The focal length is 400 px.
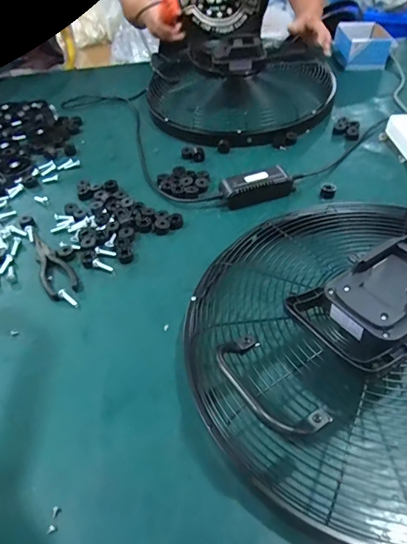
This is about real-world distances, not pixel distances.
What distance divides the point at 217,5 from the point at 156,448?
53.66 inches

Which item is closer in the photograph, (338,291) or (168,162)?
(338,291)

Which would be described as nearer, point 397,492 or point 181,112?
point 397,492

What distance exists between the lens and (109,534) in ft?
1.221

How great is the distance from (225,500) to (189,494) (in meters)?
0.036

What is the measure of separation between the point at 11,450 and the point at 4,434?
22mm

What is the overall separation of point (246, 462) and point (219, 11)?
1.378m

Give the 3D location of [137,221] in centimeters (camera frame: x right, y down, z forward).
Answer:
(-11.1, -8.6, 68.1)

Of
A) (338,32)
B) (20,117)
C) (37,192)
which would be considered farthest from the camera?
(338,32)

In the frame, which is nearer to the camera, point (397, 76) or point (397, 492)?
point (397, 492)

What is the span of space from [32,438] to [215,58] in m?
0.884

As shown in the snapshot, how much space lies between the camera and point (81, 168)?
0.833 meters

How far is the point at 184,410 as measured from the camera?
455mm

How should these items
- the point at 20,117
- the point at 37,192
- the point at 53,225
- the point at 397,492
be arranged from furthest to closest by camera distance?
1. the point at 20,117
2. the point at 37,192
3. the point at 53,225
4. the point at 397,492

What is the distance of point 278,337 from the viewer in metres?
0.489

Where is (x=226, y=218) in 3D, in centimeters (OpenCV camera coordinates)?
(3.9, -9.3, 69.7)

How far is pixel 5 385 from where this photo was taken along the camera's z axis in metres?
0.486

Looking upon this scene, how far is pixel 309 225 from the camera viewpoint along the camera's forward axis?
1.835 feet

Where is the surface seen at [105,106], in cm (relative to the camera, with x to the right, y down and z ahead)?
(-25.4, -43.1, 104.7)

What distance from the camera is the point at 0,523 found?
0.386 m

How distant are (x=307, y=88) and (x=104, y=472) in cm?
91.4

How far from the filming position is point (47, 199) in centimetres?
75.6

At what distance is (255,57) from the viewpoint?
93.2cm
